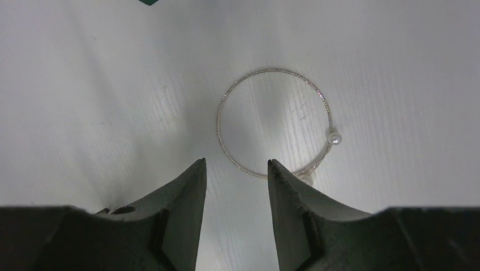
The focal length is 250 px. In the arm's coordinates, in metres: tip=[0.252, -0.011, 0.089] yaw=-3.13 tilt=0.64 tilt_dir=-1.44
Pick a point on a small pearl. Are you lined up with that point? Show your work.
Small pearl: at (335, 136)
Spot straight below the gripper: (245, 132)
Error right in the image ≈ 0.081 m
Error up in the image ≈ -0.001 m
Image right, in the arm's axes = (cos(yaw), sin(yaw)) = (cos(-3.13), sin(-3.13)) = (-1.000, -0.012)
Image up, in the arm's axes = (-sin(yaw), cos(yaw)) = (0.012, -1.000)
Move = error right * image right + error up * image up = 0.081 * (-1.000, -0.012) + (-0.001) * (0.012, -1.000) = (-0.081, 0.000) m
Goal = tip + move = (0.252, -0.011) + (-0.081, 0.000) = (0.171, -0.011) m
Distance to move = sqrt((-0.081)^2 + 0.000^2) = 0.081 m
Lined up (within 0.02 m)? 0.081 >= 0.02, so no
